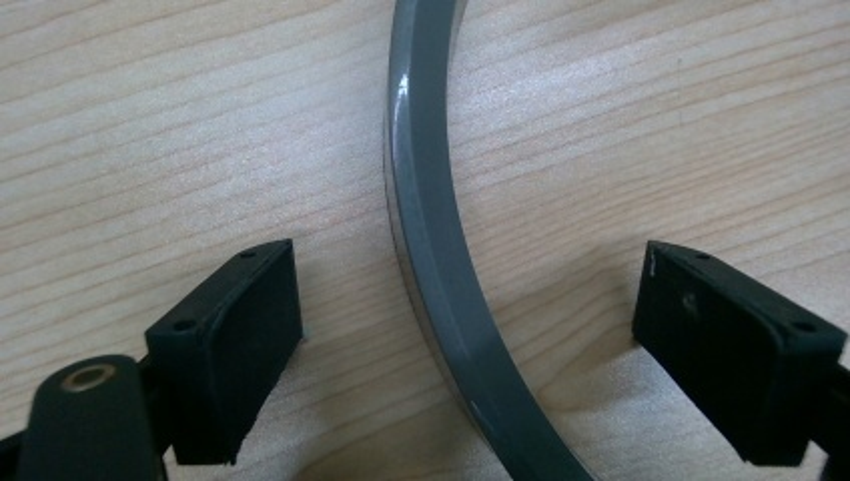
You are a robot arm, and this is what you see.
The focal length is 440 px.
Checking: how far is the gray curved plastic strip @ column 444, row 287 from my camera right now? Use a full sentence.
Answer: The z-distance from the camera to the gray curved plastic strip @ column 444, row 287 is 3.2 in.
